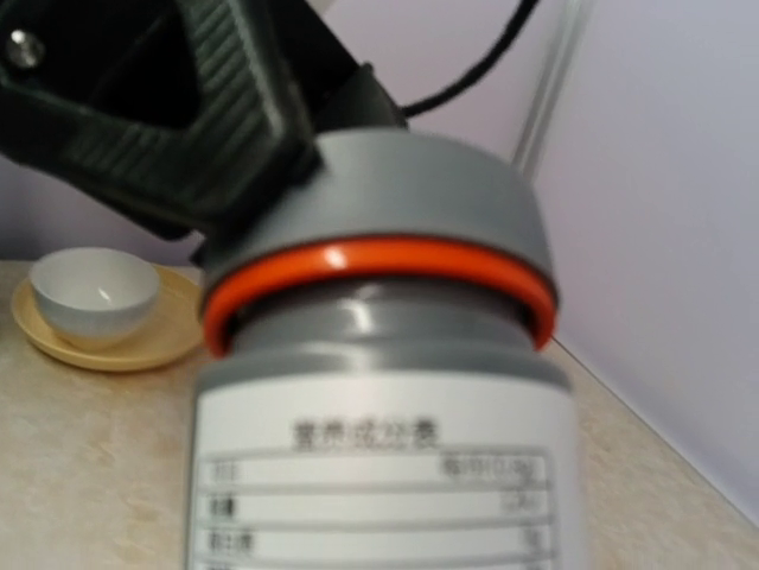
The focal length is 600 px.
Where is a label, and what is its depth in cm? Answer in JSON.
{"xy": [372, 469], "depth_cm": 5.3}
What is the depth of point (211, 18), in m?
0.076
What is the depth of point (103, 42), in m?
0.098
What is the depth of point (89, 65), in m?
0.099
